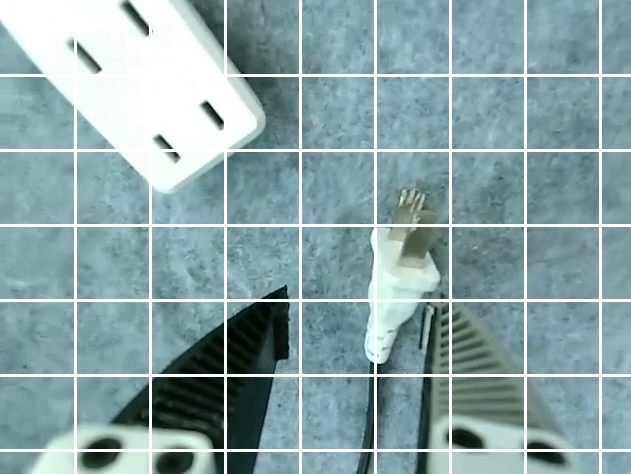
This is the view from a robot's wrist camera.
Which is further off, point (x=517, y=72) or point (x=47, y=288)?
point (x=47, y=288)
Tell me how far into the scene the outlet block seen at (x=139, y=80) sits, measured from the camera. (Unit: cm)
8.7 cm
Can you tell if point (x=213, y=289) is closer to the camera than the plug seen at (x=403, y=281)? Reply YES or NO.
NO
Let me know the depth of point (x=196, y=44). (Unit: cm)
8.6 cm
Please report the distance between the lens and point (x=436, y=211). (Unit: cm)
12.6 cm
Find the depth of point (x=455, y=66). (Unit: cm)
10.9 cm
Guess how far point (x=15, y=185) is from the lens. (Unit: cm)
12.0 cm
